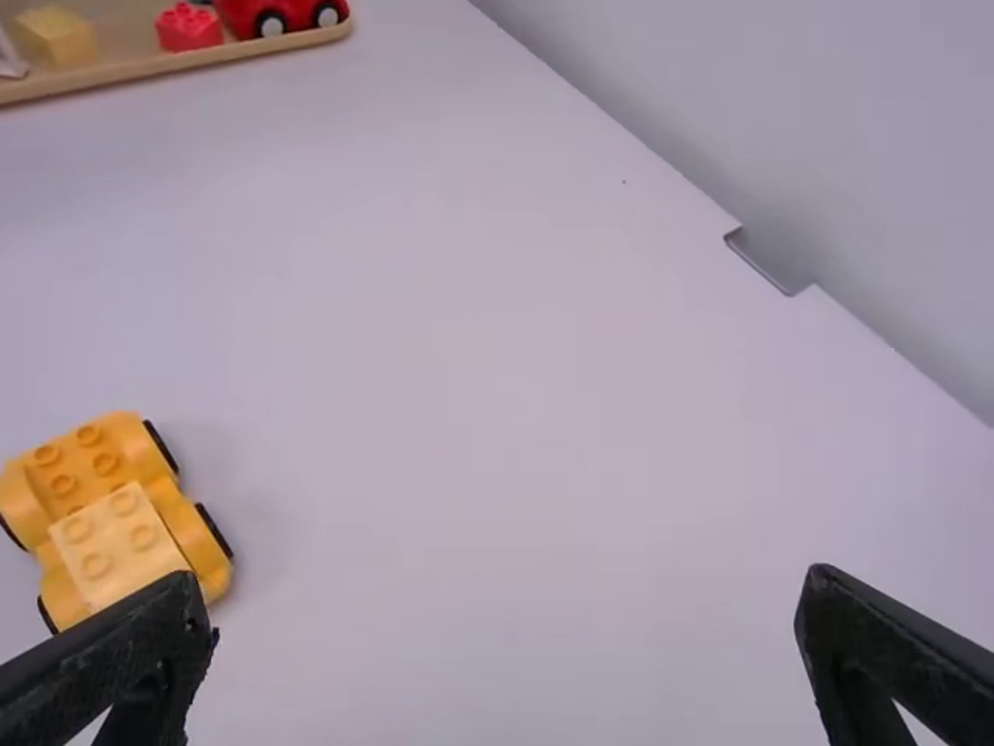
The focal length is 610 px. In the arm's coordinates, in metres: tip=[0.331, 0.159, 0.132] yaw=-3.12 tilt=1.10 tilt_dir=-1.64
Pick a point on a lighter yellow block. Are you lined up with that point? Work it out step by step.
Lighter yellow block: at (117, 547)
Going straight down, the gripper lands at: (428, 736)
Offset right in the picture ≈ -0.114 m
Offset up in the picture ≈ 0.051 m
Picture right, in the arm's axes = (cos(yaw), sin(yaw)) = (cos(-3.12), sin(-3.12)) = (-1.000, -0.022)
Picture up, in the arm's axes = (-sin(yaw), cos(yaw)) = (0.022, -1.000)
Move = offset right · picture right + offset up · picture up = -0.114 · (-1.000, -0.022) + 0.051 · (0.022, -1.000) = (0.115, -0.048) m
Target = tip + move = (0.331, 0.159) + (0.115, -0.048) = (0.446, 0.111) m
Length of the move = √(0.115² + (-0.048)²) = 0.125 m
Lined up (within 0.02 m)? 0.125 ≥ 0.02, so no
